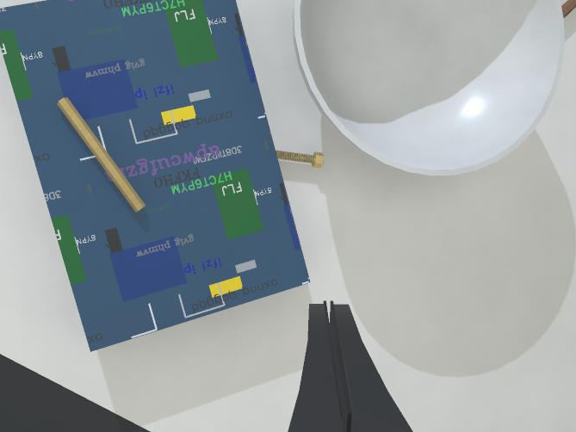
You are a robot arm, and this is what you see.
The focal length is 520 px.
the depth at point (418,8)?

Close to 312 millimeters.

From where this photo was taken, how far away is the book @ (167,144)?

That's 262 millimeters.

I need to know: is the bowl @ (430,65) nearer the camera than point (102,252) is? Answer yes or no.

no

Compute the depth of the bolt @ (302,157) in camera coordinates.

Looks like 295 millimeters.

dist the book @ (167,144) to the bolt @ (302,157)?

Roughly 77 millimeters in a straight line.

Which is at less depth: point (116,62) or point (285,332)?

Should be point (116,62).

